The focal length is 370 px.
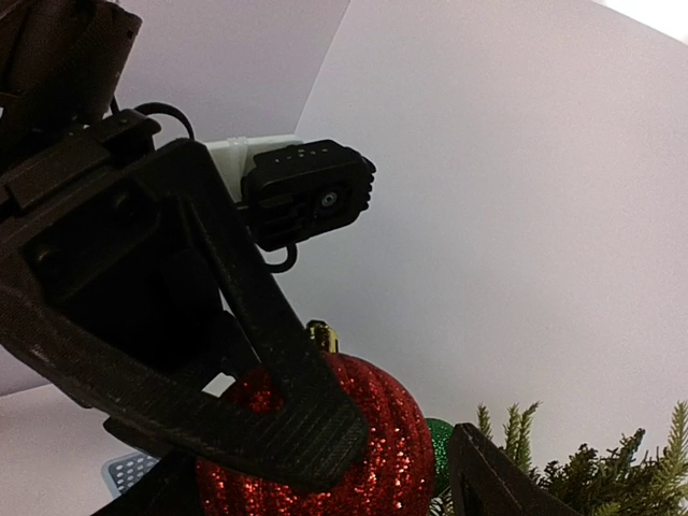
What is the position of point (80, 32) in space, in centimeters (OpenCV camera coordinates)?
(-9.5, -8.4, 9.6)

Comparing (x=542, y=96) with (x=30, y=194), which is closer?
(x=30, y=194)

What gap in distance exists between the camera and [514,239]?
0.54 metres

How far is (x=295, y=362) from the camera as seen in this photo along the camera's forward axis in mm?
69

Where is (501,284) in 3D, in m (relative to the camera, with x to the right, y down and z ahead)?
(0.266, 0.041, 0.557)

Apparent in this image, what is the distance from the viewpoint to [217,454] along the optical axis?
56mm

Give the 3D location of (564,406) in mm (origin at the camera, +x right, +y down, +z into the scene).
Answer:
(387, 251, 512)

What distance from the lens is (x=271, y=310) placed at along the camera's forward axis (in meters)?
0.07

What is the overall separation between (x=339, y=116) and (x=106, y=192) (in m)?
0.65

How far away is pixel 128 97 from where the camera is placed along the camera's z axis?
0.40 m

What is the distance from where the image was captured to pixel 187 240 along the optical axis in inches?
3.36

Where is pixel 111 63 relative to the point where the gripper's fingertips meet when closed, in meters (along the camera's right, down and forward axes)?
(-0.090, -0.130, 0.022)

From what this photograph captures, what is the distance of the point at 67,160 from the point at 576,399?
2.255 feet

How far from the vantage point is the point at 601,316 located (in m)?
0.48

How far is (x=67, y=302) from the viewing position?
0.06 m

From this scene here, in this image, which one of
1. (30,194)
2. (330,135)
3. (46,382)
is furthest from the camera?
(330,135)

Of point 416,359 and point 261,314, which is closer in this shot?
point 261,314

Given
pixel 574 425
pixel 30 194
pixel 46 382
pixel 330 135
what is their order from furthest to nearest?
pixel 330 135, pixel 574 425, pixel 46 382, pixel 30 194

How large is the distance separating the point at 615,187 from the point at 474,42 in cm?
33.6

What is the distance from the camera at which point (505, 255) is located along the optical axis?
55.1 cm

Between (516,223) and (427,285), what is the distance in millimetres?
183

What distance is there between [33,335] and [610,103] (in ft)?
2.23

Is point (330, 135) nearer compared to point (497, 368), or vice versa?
point (497, 368)

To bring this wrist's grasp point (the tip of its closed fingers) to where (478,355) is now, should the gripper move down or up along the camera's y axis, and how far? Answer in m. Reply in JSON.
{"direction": "down", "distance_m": 0.111}

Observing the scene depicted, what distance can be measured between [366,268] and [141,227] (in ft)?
1.96

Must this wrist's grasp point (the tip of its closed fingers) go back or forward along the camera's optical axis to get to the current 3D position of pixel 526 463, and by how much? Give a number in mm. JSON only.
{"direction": "forward", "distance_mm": 134}

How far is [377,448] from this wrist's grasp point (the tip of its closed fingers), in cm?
2.9
